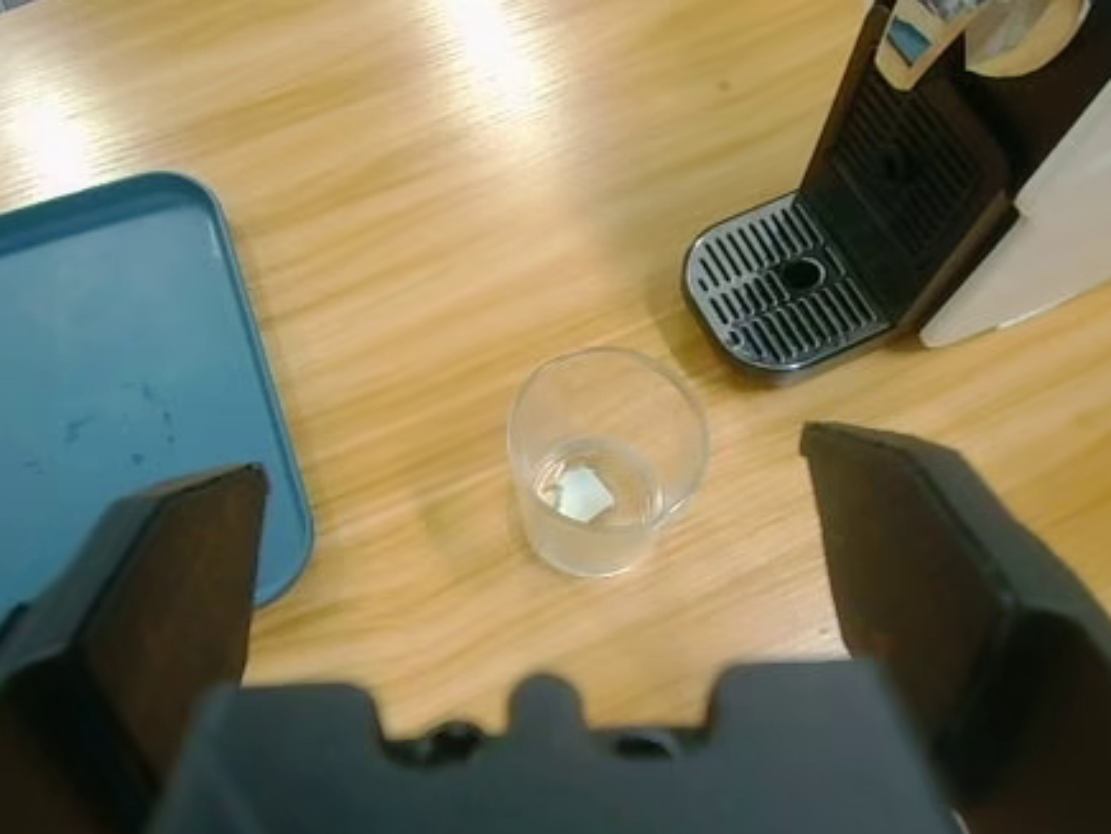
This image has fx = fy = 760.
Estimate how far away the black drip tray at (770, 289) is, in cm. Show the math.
Actual size ≈ 8.3 cm
Edge pixels: (723, 222), (825, 362)
Apparent size = √((825 − 723)² + (362 − 222)²) = 173 px
Depth = focal length × actual size / apparent size = 760 × 8.3 / 173 = 36.5 cm
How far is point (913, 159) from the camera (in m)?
0.285
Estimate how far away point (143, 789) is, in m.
0.082
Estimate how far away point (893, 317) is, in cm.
33.8
